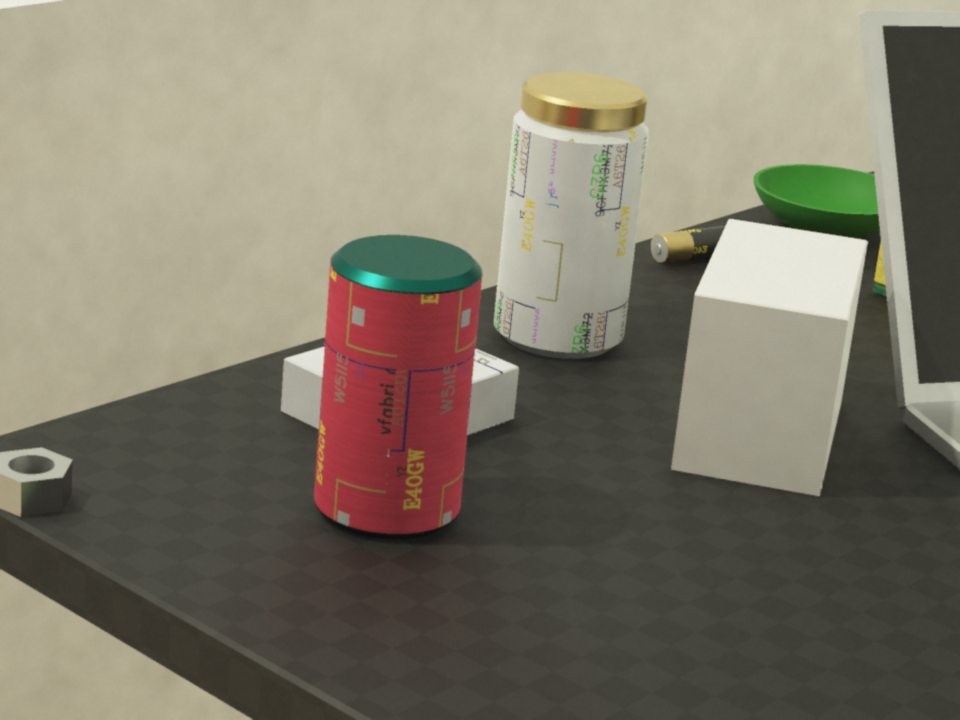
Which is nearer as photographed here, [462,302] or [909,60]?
[462,302]

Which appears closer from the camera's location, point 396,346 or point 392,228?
point 396,346

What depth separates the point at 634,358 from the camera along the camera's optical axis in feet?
3.916

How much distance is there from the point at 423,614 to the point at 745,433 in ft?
0.711

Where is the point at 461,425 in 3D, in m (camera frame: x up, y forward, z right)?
(-0.029, 0.960, -0.008)

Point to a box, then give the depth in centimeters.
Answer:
[768,357], 102.8 centimeters

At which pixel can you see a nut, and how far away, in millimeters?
(34, 482), 949 millimeters

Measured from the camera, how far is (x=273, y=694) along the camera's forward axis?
857 mm

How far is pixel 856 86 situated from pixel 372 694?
1.366 meters

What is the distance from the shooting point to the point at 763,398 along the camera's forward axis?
3.397 ft

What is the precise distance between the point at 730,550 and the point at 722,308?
0.383 feet

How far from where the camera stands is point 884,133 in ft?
3.782

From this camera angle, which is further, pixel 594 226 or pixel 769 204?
pixel 769 204

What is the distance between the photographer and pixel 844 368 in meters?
1.102

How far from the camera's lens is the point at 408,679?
85.4 cm

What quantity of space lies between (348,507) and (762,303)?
0.719 ft

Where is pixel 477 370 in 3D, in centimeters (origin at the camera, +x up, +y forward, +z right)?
(-0.5, 108.0, -0.1)

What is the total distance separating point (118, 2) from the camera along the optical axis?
1.371 meters

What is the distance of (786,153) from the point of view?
2.030 metres
